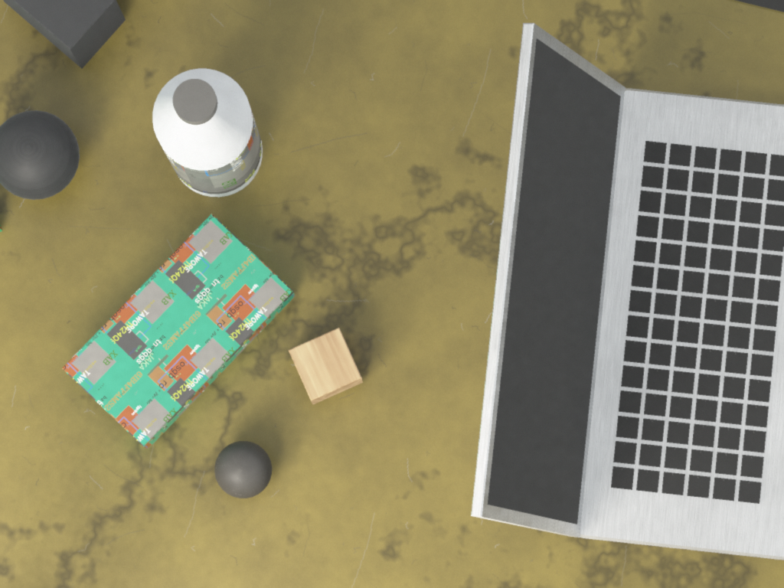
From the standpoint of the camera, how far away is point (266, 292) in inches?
82.03

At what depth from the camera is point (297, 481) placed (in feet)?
6.901

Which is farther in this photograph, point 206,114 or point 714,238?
point 714,238

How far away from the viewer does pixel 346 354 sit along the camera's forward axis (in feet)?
6.800

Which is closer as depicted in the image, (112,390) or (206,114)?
(206,114)

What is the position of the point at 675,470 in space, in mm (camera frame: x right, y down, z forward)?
(211, 131, 2090)

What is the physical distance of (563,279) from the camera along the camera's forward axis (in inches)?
79.42

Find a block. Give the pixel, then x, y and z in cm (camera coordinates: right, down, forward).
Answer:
[325, 366], at (-4.9, 5.3, 207.2)

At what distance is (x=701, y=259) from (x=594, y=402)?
0.135m

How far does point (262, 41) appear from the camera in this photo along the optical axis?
7.027 ft

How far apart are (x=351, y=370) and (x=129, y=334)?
6.56 inches

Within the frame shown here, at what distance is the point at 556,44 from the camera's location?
1.978m

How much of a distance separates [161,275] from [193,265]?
0.025 m

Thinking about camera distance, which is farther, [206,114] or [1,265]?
[1,265]

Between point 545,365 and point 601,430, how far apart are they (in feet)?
0.402

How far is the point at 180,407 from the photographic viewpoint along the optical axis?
6.807 feet

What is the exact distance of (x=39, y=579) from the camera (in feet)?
6.880

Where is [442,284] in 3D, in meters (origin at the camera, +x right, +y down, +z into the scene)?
(0.038, -0.007, 2.119)
